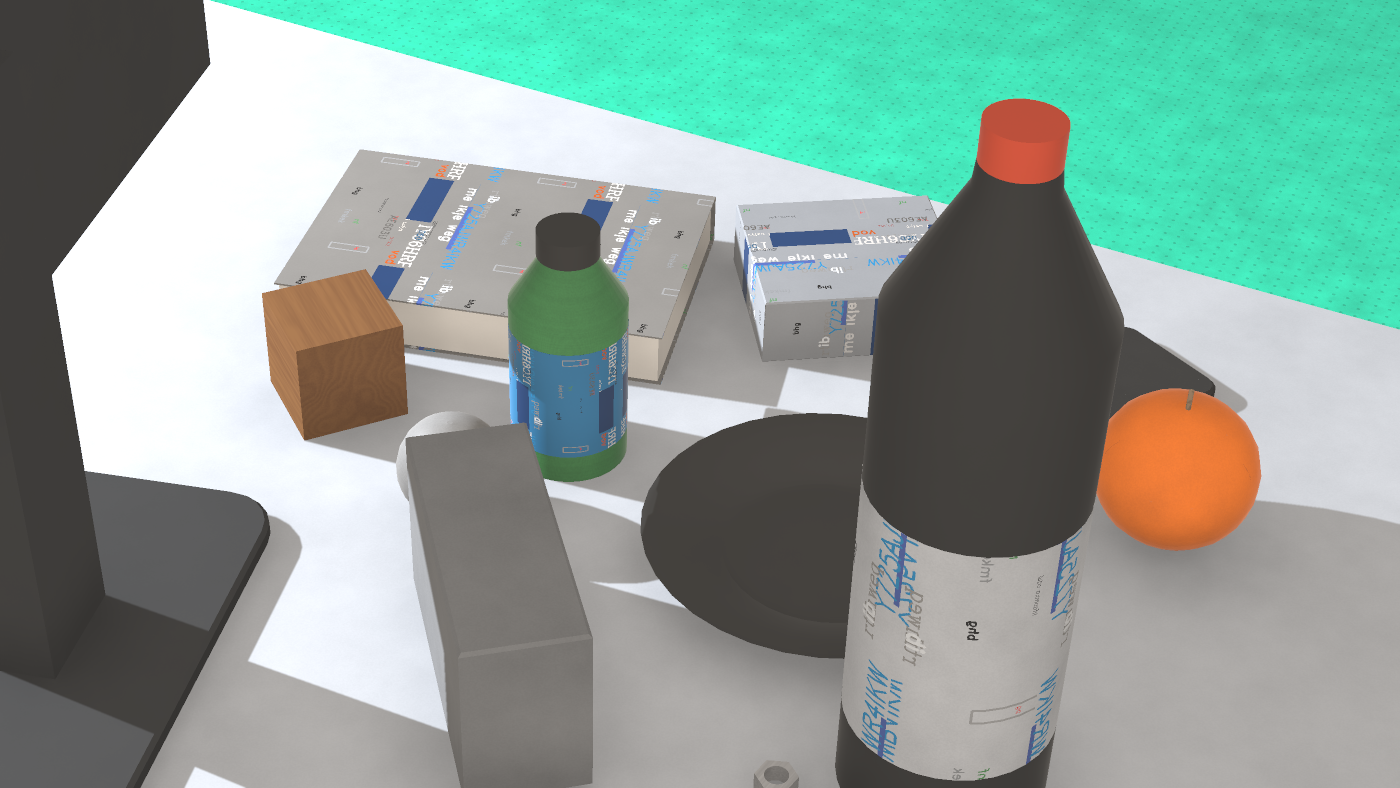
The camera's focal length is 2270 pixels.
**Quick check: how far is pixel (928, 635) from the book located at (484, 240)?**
Approximately 448 millimetres.

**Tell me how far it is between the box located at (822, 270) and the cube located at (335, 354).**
Best guess: 259 millimetres.

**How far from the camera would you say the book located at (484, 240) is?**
Around 1213 millimetres.

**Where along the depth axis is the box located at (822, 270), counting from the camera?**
Roughly 1185 millimetres from the viewpoint.

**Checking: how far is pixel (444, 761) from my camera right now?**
Pixel (444, 761) sits about 947 millimetres away.

